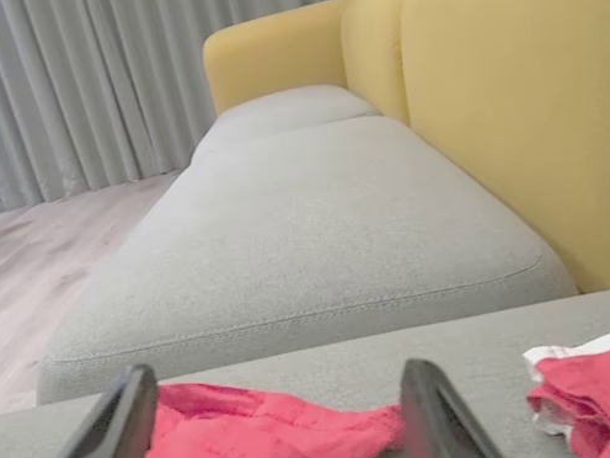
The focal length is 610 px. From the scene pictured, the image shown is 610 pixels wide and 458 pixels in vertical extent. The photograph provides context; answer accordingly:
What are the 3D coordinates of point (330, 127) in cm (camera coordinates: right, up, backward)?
(5.6, 23.1, -148.3)

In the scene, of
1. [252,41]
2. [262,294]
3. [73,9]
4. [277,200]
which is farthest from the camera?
[73,9]

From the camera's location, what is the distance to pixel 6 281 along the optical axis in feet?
7.111

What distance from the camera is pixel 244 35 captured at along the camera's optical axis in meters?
2.792

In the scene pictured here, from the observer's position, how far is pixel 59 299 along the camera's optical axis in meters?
1.852

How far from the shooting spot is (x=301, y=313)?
576 mm

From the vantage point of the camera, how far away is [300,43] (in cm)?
272.4

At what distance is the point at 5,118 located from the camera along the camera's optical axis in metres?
3.550

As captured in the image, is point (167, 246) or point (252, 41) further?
point (252, 41)

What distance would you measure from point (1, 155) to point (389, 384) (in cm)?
376.6

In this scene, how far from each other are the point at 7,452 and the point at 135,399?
0.319 m

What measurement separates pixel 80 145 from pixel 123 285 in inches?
124.98

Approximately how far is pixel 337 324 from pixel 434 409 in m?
0.486

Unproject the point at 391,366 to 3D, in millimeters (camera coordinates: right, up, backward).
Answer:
(54, -85, -372)

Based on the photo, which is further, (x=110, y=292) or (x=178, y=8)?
(x=178, y=8)

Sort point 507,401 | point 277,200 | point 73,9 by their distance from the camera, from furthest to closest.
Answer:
point 73,9, point 277,200, point 507,401

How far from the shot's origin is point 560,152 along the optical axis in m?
0.678

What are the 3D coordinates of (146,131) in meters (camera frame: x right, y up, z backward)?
(-0.921, 0.558, -3.616)

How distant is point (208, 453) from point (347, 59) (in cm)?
243.2

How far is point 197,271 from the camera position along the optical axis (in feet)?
2.189

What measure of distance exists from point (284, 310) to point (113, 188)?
3215mm

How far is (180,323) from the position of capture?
59.5 centimetres

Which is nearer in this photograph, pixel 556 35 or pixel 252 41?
pixel 556 35
